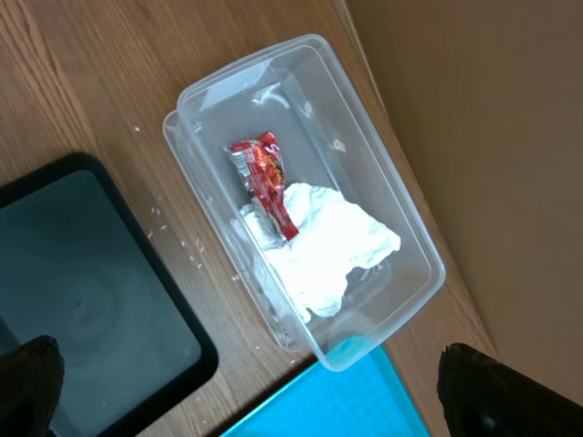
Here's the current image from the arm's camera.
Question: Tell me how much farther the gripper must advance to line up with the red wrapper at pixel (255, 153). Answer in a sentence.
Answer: Looking down the gripper's axis, the fingertips are behind the red wrapper at pixel (255, 153) by 385 mm.

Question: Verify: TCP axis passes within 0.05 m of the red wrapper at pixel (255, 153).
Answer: No.

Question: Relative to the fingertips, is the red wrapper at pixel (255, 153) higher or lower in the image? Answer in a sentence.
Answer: The red wrapper at pixel (255, 153) is higher in the image.

